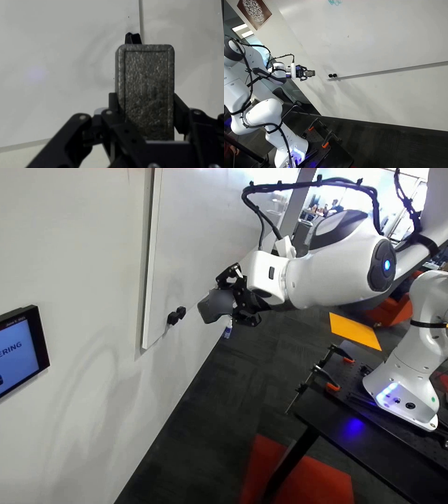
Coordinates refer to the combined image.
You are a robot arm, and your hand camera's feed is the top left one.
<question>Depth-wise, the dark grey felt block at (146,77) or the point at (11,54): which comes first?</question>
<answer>The dark grey felt block at (146,77).</answer>
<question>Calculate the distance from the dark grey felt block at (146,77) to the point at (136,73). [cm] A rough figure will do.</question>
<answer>Approx. 1cm.</answer>
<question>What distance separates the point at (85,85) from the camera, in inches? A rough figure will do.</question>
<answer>Approx. 12in.</answer>
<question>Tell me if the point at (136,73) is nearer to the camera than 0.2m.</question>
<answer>Yes.</answer>
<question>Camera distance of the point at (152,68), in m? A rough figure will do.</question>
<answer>Approx. 0.15m.</answer>
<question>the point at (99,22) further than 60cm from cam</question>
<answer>No.</answer>
